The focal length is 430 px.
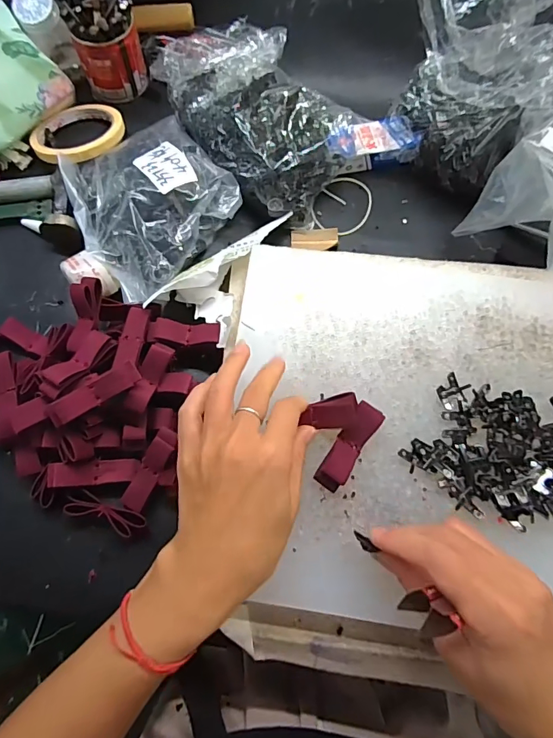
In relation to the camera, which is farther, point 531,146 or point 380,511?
point 531,146

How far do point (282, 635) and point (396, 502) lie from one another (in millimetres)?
115

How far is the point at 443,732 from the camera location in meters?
0.38

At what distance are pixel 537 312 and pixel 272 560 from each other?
10.99 inches

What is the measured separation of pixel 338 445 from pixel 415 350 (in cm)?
9.8

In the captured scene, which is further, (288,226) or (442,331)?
(288,226)

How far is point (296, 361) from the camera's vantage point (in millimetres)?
328

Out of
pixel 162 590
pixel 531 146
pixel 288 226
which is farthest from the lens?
pixel 288 226

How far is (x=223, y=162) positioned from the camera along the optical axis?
385 millimetres

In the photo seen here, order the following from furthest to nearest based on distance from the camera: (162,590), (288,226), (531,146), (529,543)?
(288,226) > (531,146) > (529,543) > (162,590)

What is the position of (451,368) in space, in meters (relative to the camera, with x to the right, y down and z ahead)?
(0.130, -0.002, 0.336)

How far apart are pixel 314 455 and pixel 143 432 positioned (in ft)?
0.43

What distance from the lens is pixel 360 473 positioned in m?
0.31

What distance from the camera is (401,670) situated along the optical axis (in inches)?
11.77

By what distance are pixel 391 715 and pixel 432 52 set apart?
51.8 cm

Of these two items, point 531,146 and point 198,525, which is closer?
point 198,525

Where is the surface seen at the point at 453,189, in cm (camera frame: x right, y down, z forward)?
(17.2, -17.8, 42.3)

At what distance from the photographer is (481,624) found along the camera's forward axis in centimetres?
22.2

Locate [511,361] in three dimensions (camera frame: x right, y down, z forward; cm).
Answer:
(17.7, -0.8, 34.0)

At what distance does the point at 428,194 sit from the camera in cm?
43.5

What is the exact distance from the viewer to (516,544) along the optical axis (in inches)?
11.67

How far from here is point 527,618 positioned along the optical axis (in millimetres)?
220

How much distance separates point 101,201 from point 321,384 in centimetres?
26.1
